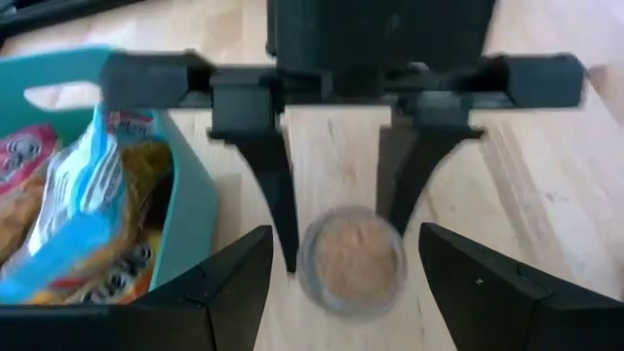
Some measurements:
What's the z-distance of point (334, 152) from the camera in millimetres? 258
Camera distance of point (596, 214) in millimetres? 202
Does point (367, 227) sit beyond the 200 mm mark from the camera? No
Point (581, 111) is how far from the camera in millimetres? 234
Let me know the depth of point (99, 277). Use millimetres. 167
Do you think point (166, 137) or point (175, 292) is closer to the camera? point (175, 292)
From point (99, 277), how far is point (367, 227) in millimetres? 148
